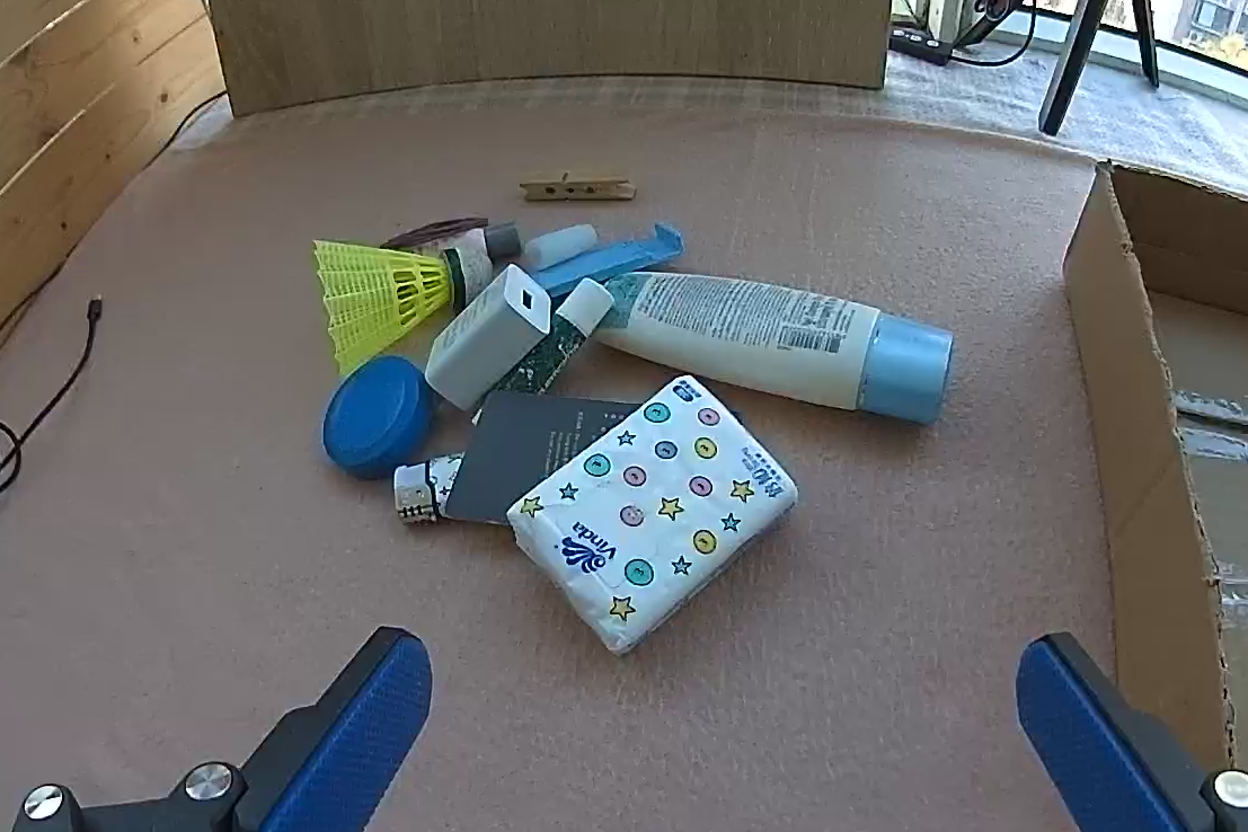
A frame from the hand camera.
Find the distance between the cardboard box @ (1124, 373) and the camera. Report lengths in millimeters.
Close to 211 mm.
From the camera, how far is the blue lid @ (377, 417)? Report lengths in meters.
About 0.226 m.
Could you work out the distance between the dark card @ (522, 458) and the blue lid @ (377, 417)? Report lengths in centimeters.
6.0 cm
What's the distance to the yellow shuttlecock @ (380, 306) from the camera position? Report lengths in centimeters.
Looks like 25.1 cm.
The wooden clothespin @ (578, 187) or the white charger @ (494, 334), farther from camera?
Looks like the wooden clothespin.
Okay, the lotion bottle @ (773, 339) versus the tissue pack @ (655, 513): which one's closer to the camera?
The closer one is the tissue pack.
